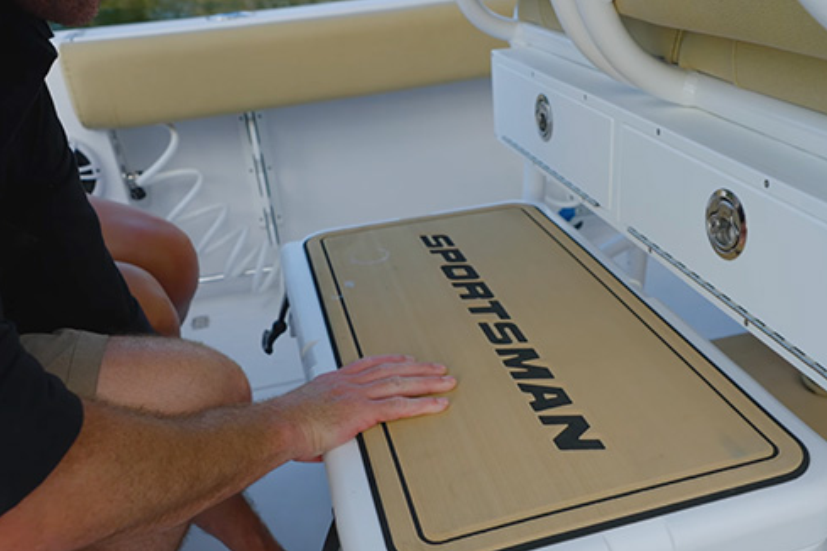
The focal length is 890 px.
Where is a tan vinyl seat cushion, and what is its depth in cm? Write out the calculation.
Position in the image: (271, 61)
Opposite edges: (68, 85), (511, 14)
Size in the image = sqrt((511 - 68)**2 + (85 - 14)**2) = 449 px
True size ~ 100.8 cm
Depth = focal length * true size / size in the image = 890 * 100.8 / 449 = 199.8 cm
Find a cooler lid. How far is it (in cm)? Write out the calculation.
Position in the image: (530, 391)
Opposite edges: (306, 252), (777, 482)
Size in the image = sqrt((777 - 306)**2 + (482 - 252)**2) = 524 px
True size ~ 60.5 cm
Depth = focal length * true size / size in the image = 890 * 60.5 / 524 = 102.8 cm
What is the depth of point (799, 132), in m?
0.933
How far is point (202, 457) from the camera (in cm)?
91.4
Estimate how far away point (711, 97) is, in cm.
106.4
